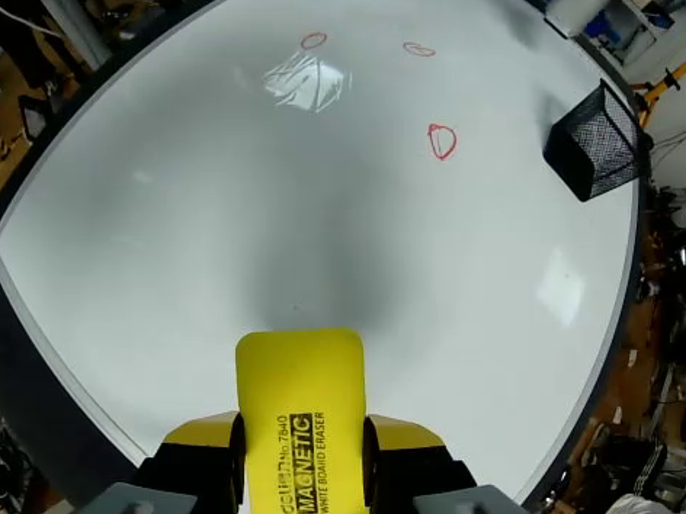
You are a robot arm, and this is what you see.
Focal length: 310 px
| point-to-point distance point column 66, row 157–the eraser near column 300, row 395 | 0.303 m. |
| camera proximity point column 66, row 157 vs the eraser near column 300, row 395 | The eraser near column 300, row 395. |
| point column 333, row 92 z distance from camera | 0.233 m. |
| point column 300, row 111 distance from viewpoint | 0.225 m. |
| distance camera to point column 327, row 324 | 0.195 m. |
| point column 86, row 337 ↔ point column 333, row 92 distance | 0.282 m. |
